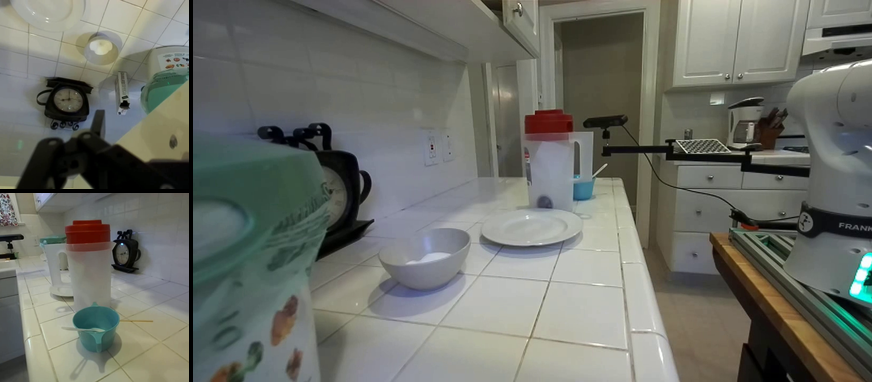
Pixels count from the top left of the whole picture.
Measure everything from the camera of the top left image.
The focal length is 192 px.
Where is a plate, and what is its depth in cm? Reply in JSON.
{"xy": [63, 25], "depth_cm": 63.2}
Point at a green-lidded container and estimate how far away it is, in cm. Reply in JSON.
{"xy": [162, 92], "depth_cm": 62.3}
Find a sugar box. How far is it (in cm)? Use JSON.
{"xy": [122, 92], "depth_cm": 79.5}
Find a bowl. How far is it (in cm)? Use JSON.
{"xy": [110, 57], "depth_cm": 73.7}
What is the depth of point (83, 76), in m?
0.879
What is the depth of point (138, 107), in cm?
101.4
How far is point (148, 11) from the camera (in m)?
0.628
